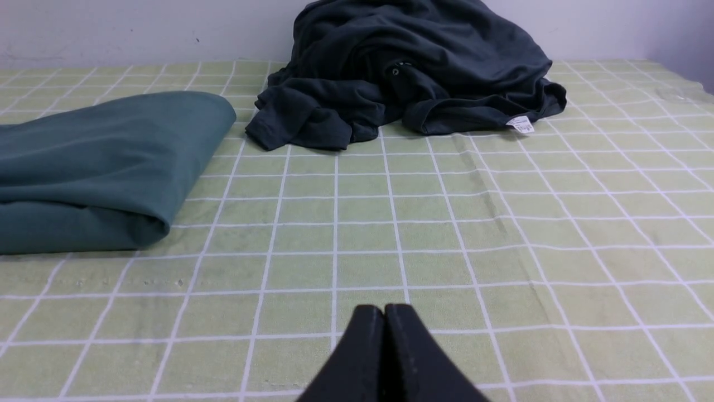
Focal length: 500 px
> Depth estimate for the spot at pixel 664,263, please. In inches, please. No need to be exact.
13
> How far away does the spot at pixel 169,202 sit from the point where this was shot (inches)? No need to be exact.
14
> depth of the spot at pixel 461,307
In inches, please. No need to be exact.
12
